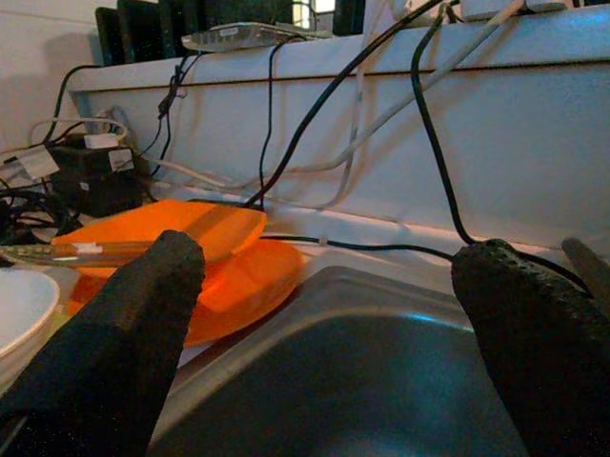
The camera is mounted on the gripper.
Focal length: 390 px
Prompt: How far apart are the point at x=594, y=37 and the point at x=233, y=95 in real space, point to point? Measure in cm. Roughly is fine. Reply in plain English.
Response: They're about 39 cm apart.

Prompt: How far apart, point to point, are the point at x=103, y=91 and the point at x=53, y=85? Measure in cm. Roughly is fine. Reply in plain English.
Response: Somewhere around 12 cm.

Prompt: At what distance from the camera does the point at x=594, y=37 appear? Measure in cm. Roughly is fine. Reply in plain English.
Response: Maybe 28 cm.

Prompt: Tell me how far into the scene the point at x=313, y=261 sits, measured from the camera. Measure in cm. Roughly is fine. Reply in plain English.
Response: I'd say 44 cm.

Prompt: How far off is the point at x=53, y=85 from whoever took this picture? Measure in cm. Roughly is fine. Reply in plain English.
Response: 74 cm.

Prompt: What distance is the point at x=233, y=95 from the camera at? Measure in cm. Roughly is fine. Reply in plain English.
Response: 51 cm from the camera.

Prompt: What depth does the camera see the point at x=216, y=158 at? Measure in cm. Roughly is fine. Reply in plain English.
Response: Looks like 57 cm.

Prompt: Say how far the point at x=216, y=158 is from the point at x=313, y=261. Measure in cm. Roughly is fine. Reply in plain English.
Response: roughly 24 cm

